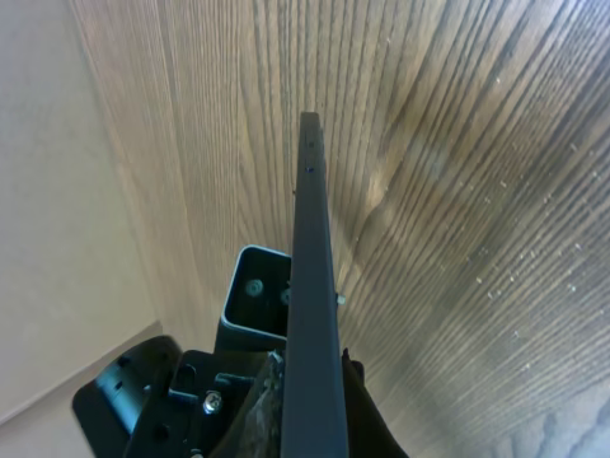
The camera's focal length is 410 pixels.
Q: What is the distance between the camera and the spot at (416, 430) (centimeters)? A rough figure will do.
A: I'd say 37 centimeters.
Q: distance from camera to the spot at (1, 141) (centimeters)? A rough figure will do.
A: Looks like 46 centimeters.
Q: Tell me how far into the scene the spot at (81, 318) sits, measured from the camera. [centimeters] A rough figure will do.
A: Roughly 71 centimeters from the viewpoint.
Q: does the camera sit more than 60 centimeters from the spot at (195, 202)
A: no
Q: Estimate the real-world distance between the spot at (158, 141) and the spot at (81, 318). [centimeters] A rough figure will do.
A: Looks like 43 centimeters.
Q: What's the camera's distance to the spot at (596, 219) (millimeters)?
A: The spot at (596, 219) sits about 171 millimeters away.
